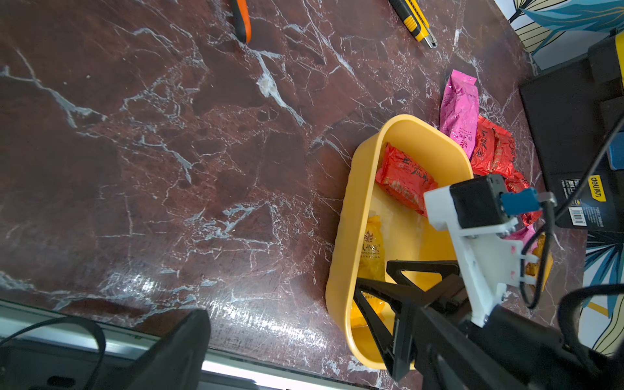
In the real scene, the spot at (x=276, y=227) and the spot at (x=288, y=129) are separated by 4.1 inches, point to point.
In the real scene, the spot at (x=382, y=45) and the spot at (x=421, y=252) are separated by 11.3 inches, point to point.
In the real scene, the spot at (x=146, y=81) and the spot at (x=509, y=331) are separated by 13.2 inches, point to point.
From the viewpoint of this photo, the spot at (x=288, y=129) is 9.9 inches away.
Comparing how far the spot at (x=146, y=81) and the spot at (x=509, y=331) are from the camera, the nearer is the spot at (x=509, y=331).
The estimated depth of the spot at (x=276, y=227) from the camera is 9.4 inches.
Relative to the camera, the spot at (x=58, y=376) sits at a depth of 6.2 inches.
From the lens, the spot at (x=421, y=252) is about 12.5 inches away.
